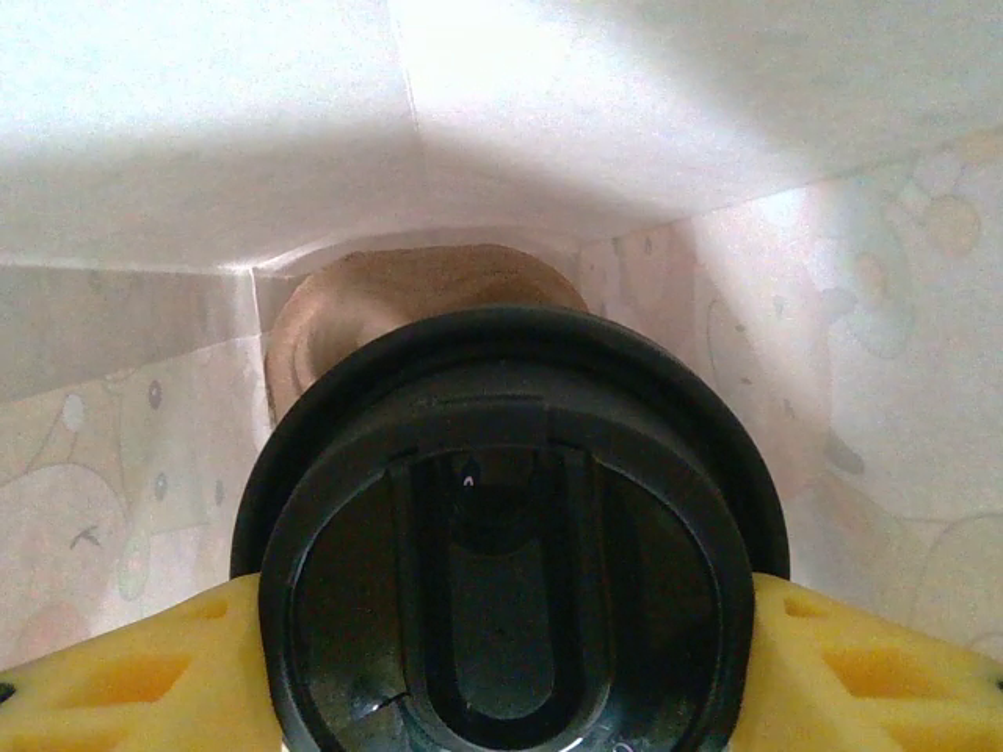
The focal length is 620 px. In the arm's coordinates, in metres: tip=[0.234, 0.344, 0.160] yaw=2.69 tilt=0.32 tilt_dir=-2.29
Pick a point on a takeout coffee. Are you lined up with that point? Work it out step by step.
Takeout coffee: at (510, 549)
Where the gripper would land: (505, 615)
Error right in the image ≈ -0.001 m
Error up in the image ≈ 0.015 m
Image right, in the arm's axes = (cos(yaw), sin(yaw)) = (cos(2.69), sin(2.69)) = (-0.900, 0.436)
Image up, in the arm's axes = (-sin(yaw), cos(yaw)) = (-0.436, -0.900)
Move = error right · image right + error up · image up = -0.001 · (-0.900, 0.436) + 0.015 · (-0.436, -0.900) = (-0.006, -0.014) m
Goal = tip + move = (0.234, 0.344) + (-0.006, -0.014) = (0.228, 0.330) m
Length of the move = √((-0.006)² + (-0.014)²) = 0.015 m
Lined up (within 0.02 m)? 0.015 < 0.02, so yes
